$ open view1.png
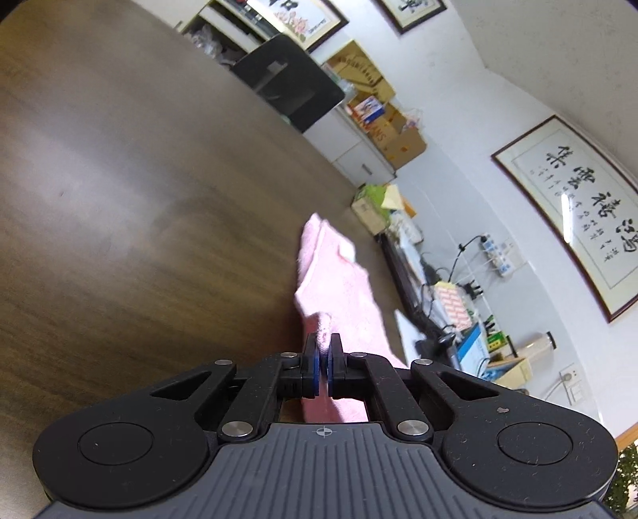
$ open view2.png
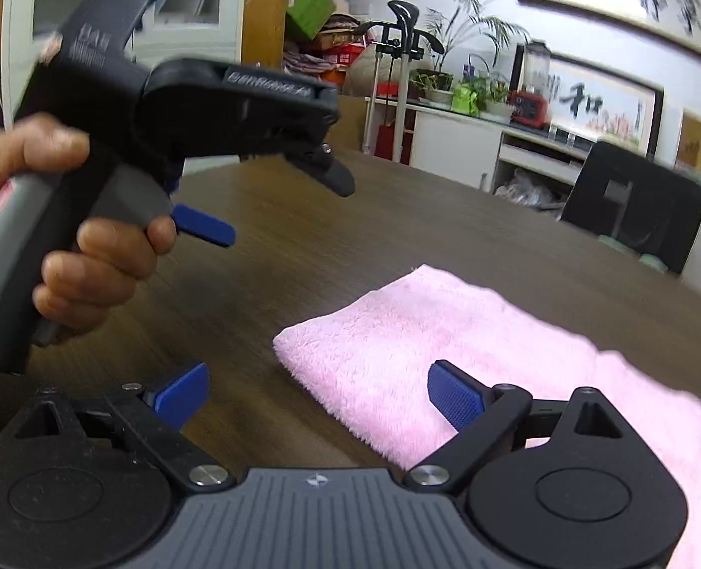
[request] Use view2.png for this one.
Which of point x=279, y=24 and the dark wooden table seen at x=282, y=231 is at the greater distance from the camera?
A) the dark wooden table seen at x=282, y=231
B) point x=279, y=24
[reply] B)
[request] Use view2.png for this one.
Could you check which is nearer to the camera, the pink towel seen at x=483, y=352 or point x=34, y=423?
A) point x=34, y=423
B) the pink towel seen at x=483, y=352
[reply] A)
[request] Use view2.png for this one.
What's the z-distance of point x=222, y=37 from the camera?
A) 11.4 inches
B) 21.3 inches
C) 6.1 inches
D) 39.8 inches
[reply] D)
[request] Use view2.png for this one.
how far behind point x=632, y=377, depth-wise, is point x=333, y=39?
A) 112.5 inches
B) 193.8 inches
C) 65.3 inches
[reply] C)
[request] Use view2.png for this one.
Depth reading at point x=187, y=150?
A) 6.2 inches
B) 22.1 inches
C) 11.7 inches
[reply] A)
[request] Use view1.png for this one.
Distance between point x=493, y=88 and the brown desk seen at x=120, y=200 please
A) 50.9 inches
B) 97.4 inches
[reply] B)
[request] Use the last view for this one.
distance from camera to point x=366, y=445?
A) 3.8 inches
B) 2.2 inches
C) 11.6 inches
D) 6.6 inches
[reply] D)
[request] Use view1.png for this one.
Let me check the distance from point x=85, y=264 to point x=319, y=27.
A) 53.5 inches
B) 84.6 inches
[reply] B)
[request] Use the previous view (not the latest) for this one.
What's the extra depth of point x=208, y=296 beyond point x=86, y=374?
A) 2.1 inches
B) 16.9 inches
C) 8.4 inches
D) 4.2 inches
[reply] D)
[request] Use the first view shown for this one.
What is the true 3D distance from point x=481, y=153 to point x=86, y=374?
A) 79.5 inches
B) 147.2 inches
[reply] A)
